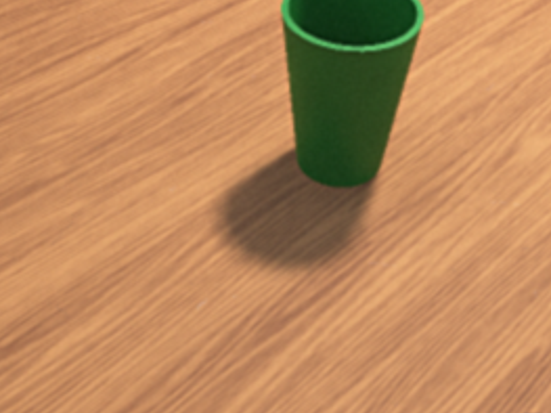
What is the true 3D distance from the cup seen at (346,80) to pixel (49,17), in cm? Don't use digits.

twenty-five centimetres

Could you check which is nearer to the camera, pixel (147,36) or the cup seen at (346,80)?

the cup seen at (346,80)

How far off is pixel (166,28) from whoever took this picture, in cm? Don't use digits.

fifty-two centimetres

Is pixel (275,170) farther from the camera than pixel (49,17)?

no

